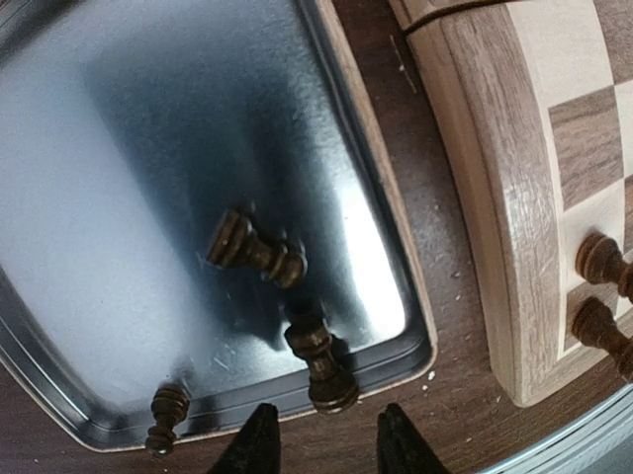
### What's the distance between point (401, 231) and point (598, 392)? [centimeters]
about 21.4 cm

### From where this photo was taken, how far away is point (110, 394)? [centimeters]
about 11.6 cm

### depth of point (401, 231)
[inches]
about 3.5 in

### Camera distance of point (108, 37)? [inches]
about 2.7 in

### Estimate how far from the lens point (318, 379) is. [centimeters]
about 10.3 cm

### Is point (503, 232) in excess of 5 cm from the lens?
yep

